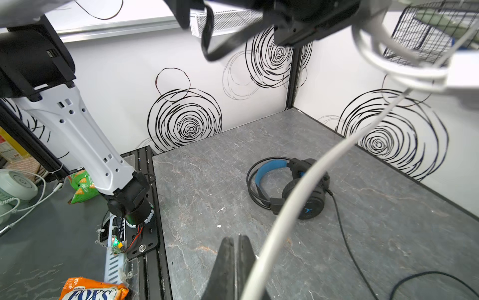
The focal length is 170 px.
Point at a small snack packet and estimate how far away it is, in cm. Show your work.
Location: (80, 289)
Edges: (62, 288), (127, 288)
Span in pixels = 127 - 62 = 65 px
Physical span ≈ 12.9 cm
Depth = focal length * physical span / span in pixels = 170 * 12.9 / 65 = 33.7 cm
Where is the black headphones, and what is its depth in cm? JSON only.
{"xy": [298, 166], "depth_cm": 47.1}
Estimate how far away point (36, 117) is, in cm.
24.6
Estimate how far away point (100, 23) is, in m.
0.458
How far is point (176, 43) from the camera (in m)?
0.562
